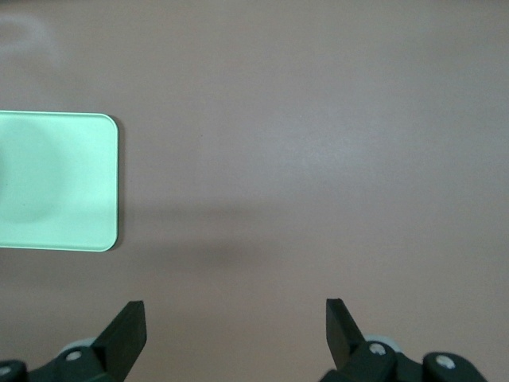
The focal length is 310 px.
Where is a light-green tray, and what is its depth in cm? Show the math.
Position in the image: (59, 157)
Edges: (57, 249), (59, 113)
Size in the image = √((59 - 57)² + (249 - 113)²) = 136 px
Real size ≈ 26.6 cm
Depth = focal length · real size / size in the image = 310 · 26.6 / 136 = 60.6 cm
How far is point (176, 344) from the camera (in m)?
0.61
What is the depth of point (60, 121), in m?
0.59
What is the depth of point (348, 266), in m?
0.59
